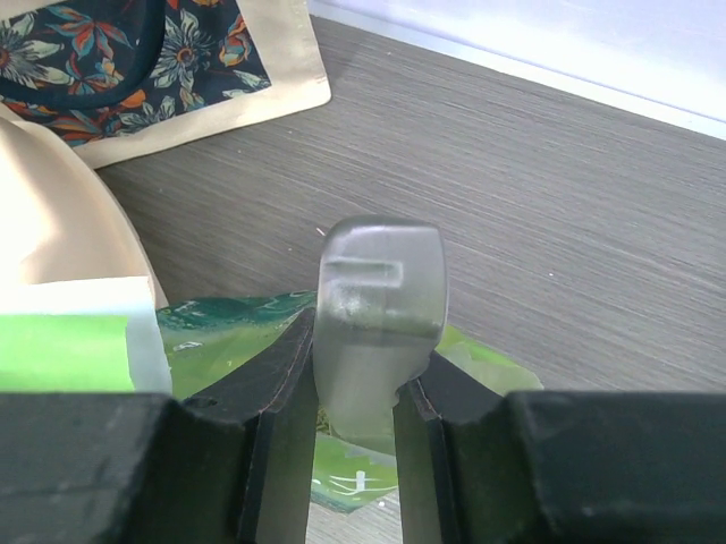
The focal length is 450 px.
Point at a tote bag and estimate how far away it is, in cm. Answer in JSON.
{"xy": [129, 78], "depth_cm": 33.9}
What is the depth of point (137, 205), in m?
0.448
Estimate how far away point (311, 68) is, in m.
0.440
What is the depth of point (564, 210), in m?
0.403
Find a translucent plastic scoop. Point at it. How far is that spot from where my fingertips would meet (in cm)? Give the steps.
Where the fingertips would meet: pixel (356, 325), depth ≈ 14.9 cm
Translucent plastic scoop: pixel (383, 286), depth ≈ 8.0 cm
Ahead = object depth − fingertip depth = 8.0 − 14.9 = -6.9 cm
Right of the fingertips ≈ 0.6 cm
Down from the fingertips ≈ -1.5 cm
Total distance = √(ahead² + right² + down²) = √((-6.9)² + 0.6² + (-1.5)²) = 7.1 cm
